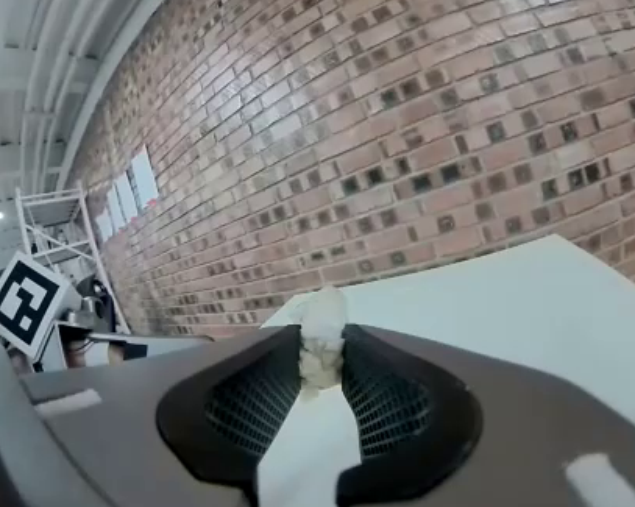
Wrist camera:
1. Along the viewing direction, how far away is point (518, 178)? Answer in a sentence.
In this image, the depth of point (518, 178) is roughly 17.7 inches.
2. Quick one: depth of point (395, 69)? Answer in a sentence.
Point (395, 69) is at a depth of 18.8 inches.
3. Which is nearest the camera out of point (178, 217) and point (535, 262)? Answer in a sentence.
Of point (178, 217) and point (535, 262), the lower depth value goes to point (535, 262).
4. What is the distance between point (178, 217) and point (247, 13), measured point to point? Answer in a sentence.
distance from point (178, 217) to point (247, 13) is roughly 36.4 inches
